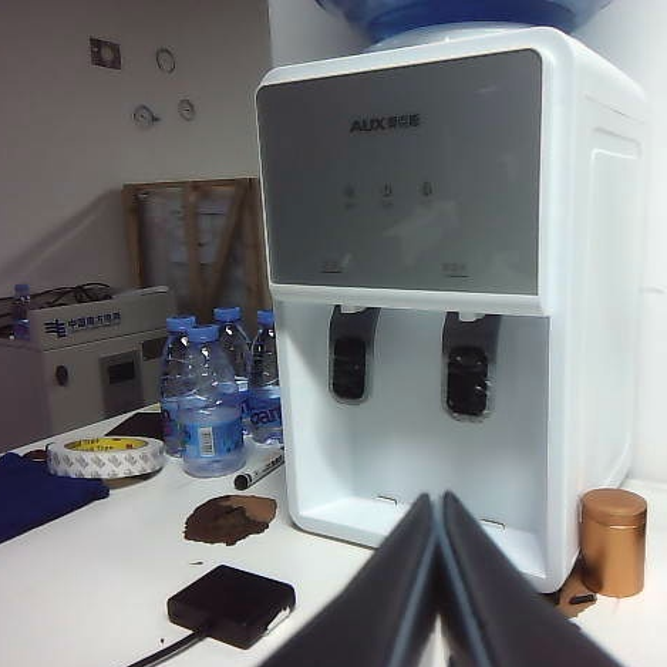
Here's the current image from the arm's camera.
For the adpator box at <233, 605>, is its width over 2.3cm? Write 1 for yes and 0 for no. 1
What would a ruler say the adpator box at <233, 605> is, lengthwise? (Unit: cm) 7.4cm
